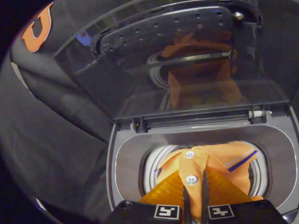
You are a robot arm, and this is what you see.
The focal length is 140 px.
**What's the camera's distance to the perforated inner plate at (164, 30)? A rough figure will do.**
approx. 124 mm

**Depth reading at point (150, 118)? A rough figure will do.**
approx. 260 mm

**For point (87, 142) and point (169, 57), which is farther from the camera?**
point (87, 142)

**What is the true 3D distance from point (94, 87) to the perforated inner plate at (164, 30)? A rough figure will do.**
approx. 156 mm

